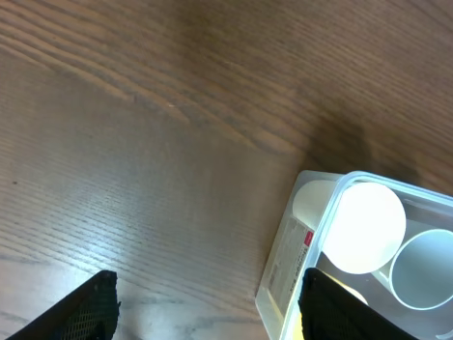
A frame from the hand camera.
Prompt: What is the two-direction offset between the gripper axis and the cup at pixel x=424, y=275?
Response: 0.216 m to the right and 0.148 m down

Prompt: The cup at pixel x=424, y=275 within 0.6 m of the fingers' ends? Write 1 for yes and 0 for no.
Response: 1

